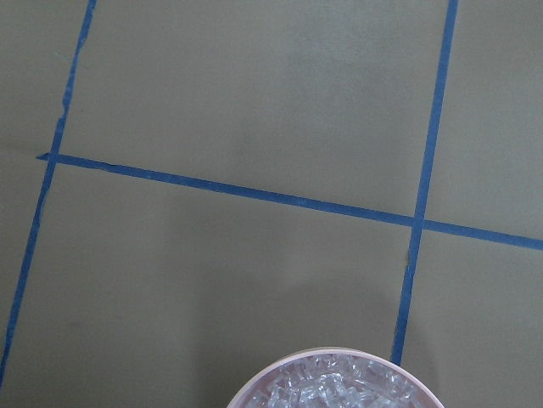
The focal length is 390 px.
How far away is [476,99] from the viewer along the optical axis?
413 millimetres

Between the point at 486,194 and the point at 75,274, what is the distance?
443mm

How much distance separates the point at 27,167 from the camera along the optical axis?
0.439 metres

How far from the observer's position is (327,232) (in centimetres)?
41.1

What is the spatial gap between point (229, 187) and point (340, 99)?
153 millimetres

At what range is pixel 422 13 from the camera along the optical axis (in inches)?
16.76

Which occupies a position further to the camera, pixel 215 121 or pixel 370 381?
pixel 215 121

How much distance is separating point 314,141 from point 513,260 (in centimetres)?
23.6

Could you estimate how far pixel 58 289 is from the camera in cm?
42.4

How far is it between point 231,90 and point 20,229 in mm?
278

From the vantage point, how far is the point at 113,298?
1.376ft

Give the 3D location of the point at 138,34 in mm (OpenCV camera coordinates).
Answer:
(-152, -191, 446)

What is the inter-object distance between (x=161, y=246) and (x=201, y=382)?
0.481 ft

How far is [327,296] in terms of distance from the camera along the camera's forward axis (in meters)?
0.405

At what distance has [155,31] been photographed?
0.444 m

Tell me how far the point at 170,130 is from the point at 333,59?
0.195 metres

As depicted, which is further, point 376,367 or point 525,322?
point 525,322

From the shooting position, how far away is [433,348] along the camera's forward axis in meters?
0.393

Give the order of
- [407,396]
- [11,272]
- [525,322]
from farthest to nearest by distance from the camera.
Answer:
[11,272]
[525,322]
[407,396]

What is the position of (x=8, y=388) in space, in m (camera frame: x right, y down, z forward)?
(-0.282, 0.199, 0.417)

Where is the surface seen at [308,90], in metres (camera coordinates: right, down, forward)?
(0.039, -0.122, 0.426)

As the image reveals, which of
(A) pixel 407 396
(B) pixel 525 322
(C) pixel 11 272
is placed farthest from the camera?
(C) pixel 11 272

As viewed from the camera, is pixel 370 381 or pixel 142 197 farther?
pixel 142 197
